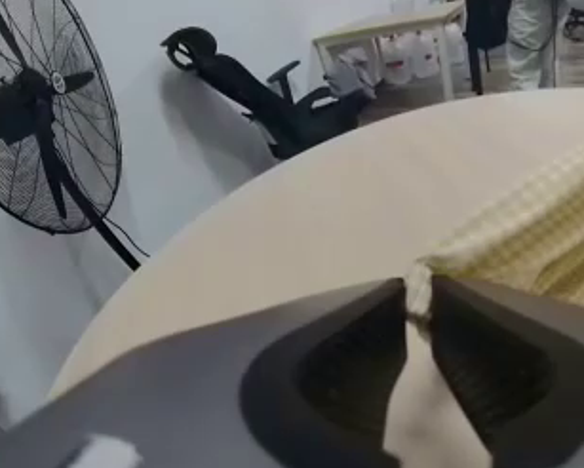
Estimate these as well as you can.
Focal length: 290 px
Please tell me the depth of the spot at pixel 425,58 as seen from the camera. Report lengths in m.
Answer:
2.22 metres
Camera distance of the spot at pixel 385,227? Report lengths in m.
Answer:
0.27 metres
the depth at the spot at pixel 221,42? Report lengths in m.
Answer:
1.36 metres
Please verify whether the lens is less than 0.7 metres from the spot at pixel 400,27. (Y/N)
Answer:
N
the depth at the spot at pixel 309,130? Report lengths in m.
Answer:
1.31 metres
